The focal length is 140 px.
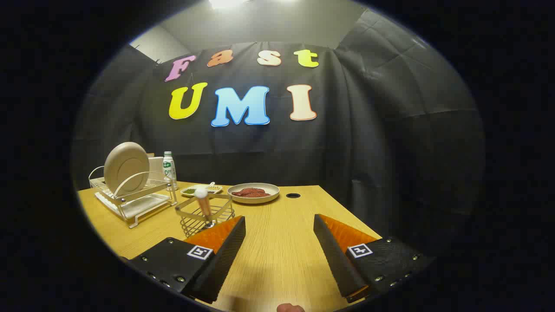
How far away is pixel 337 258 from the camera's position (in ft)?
0.223

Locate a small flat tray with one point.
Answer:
[190,191]

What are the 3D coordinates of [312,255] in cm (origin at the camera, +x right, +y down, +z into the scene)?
(4.9, 16.9, 17.3)

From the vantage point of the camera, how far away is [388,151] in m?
0.584

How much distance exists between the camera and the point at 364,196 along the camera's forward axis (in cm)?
70.5

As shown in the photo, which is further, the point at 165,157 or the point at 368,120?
the point at 368,120

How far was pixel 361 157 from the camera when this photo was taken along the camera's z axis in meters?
0.741

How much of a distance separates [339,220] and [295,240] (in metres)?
0.135

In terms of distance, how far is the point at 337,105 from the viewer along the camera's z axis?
2.695ft

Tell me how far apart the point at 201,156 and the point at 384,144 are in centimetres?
104.4

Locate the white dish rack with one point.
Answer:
(134, 202)

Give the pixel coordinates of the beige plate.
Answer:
(126, 167)

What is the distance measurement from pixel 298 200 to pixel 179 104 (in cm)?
103.6

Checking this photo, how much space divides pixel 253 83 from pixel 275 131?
41.8 centimetres

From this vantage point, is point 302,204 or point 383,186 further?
point 383,186

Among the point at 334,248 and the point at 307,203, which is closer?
the point at 334,248

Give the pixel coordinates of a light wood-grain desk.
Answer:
(277, 242)

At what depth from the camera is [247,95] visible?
0.792 m

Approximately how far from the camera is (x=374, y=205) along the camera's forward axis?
632 mm

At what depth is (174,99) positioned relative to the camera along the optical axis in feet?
2.383

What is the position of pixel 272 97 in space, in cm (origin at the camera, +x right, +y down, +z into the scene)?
(-5.9, -46.1, 80.9)

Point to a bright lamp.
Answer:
(225,4)

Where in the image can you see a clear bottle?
[169, 170]
